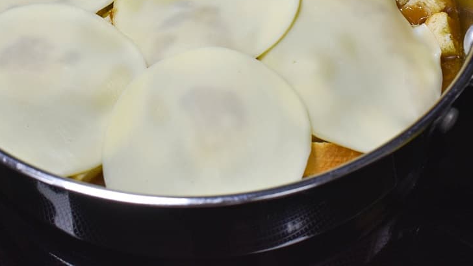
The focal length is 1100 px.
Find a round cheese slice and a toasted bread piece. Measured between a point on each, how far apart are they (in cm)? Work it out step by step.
Round cheese slice: at (40, 83), depth ≈ 49.7 cm
Toasted bread piece: at (327, 157), depth ≈ 48.5 cm
Offset in the image plane ≈ 13.2 cm
Depth offset = 49.7 - 48.5 = 1.2 cm
Straight-line distance = √(offset in the image plane² + depth offset²) = √(13.2² + 1.2²) = 13.3 cm
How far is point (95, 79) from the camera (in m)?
0.501
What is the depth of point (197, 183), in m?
0.459
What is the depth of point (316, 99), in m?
0.497
